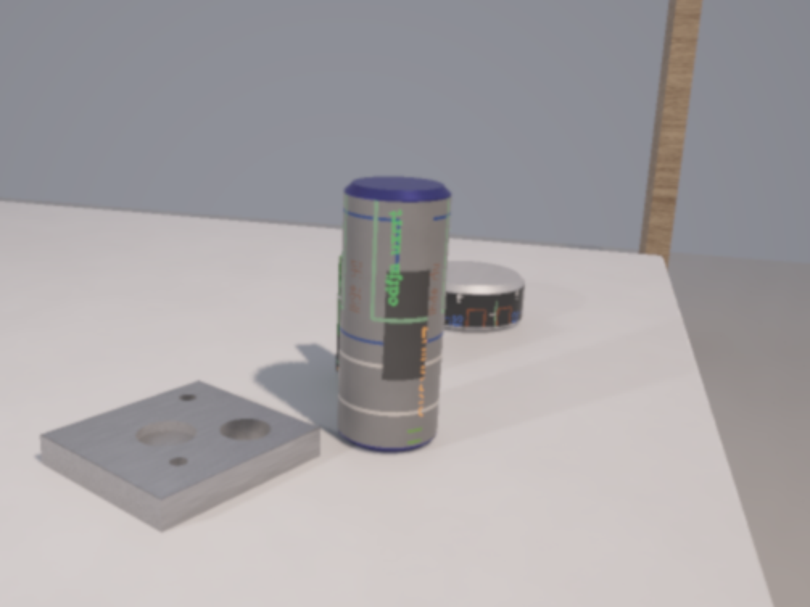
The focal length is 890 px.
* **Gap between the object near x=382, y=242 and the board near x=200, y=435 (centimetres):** 1.8 centimetres
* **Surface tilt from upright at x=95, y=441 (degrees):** 90°
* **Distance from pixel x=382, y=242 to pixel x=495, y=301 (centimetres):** 23.7 centimetres
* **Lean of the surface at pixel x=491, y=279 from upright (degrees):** 89°
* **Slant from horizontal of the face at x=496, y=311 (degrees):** 90°
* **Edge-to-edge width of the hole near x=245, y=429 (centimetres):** 2.5 centimetres
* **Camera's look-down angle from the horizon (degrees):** 16°
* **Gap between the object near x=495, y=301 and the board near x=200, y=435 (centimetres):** 21.1 centimetres
